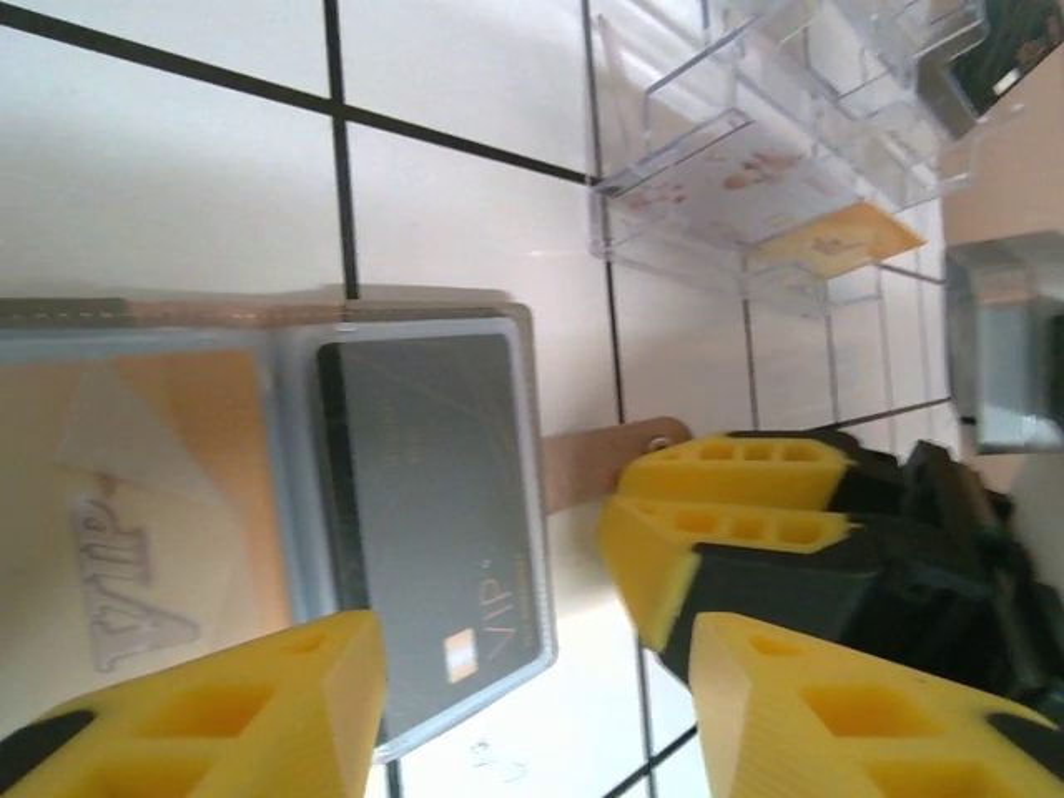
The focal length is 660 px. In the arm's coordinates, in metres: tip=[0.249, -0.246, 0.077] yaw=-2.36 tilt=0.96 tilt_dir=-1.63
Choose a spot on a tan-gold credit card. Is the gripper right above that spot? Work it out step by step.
Tan-gold credit card: pixel (855, 236)
Going straight down, the gripper lands at: (327, 593)
Offset right in the picture ≈ 0.227 m
Offset up in the picture ≈ 0.128 m
Picture right, in the arm's axes = (cos(yaw), sin(yaw)) = (cos(-2.36), sin(-2.36)) = (-0.710, -0.704)
Picture up, in the arm's axes = (-sin(yaw), cos(yaw)) = (0.704, -0.710)
Move = offset right · picture right + offset up · picture up = 0.227 · (-0.710, -0.704) + 0.128 · (0.704, -0.710) = (-0.071, -0.251) m
New position = tip + move = (0.249, -0.246) + (-0.071, -0.251) = (0.178, -0.497) m
Length of the move = √((-0.071)² + (-0.251)²) = 0.261 m
Lined up (within 0.02 m)? 0.261 ≥ 0.02, so no
